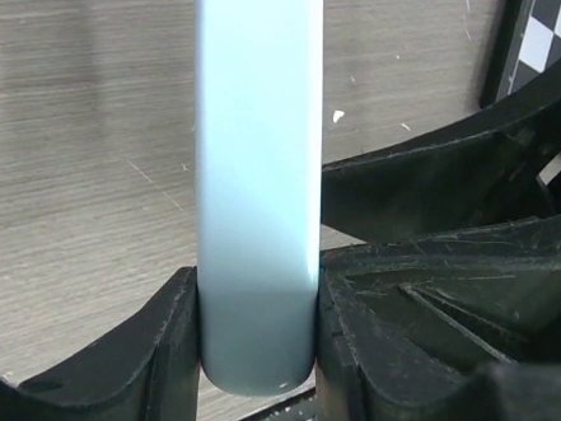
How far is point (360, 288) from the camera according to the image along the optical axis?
0.501 feet

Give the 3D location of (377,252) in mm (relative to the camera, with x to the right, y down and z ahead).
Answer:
(27, 12, 153)

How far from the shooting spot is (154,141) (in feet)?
1.006

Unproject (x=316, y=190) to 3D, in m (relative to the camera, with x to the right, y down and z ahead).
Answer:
(0.008, -0.004, 0.122)

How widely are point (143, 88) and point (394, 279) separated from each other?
202mm

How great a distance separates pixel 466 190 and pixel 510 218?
2.1 cm

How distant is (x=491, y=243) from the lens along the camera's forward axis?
0.472 ft

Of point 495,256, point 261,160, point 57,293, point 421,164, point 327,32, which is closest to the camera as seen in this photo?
point 261,160

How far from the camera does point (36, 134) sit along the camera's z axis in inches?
10.71

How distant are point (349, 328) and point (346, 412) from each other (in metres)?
0.019

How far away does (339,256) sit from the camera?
156 millimetres

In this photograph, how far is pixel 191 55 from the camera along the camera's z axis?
0.311 m

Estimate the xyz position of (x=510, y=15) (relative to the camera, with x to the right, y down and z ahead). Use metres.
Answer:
(0.184, -0.155, 0.443)

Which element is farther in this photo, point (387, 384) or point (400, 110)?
point (400, 110)

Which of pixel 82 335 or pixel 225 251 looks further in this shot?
pixel 82 335

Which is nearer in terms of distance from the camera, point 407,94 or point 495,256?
point 495,256

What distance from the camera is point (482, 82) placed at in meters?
0.451

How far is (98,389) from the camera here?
7.0cm

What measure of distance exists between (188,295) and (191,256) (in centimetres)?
21.0

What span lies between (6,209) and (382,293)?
203 mm

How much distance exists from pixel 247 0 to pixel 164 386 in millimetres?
78

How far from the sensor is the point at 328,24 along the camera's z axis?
0.360m

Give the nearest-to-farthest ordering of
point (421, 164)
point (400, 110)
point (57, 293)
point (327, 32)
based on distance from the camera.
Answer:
point (421, 164), point (57, 293), point (327, 32), point (400, 110)
